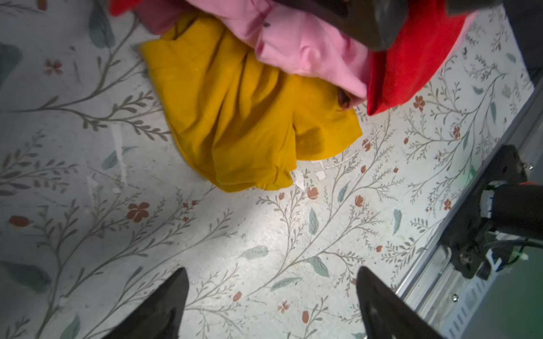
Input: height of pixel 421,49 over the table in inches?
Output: 3.6 inches
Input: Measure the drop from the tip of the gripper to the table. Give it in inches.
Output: 2.8 inches
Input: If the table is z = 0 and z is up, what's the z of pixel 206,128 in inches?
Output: 0.7 inches
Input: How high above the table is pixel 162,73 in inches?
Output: 0.7 inches
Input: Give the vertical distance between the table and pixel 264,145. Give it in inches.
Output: 2.0 inches
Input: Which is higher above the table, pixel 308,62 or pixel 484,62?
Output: pixel 308,62
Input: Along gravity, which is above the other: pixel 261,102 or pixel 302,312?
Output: pixel 261,102
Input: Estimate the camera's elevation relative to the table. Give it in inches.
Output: 6.4 inches
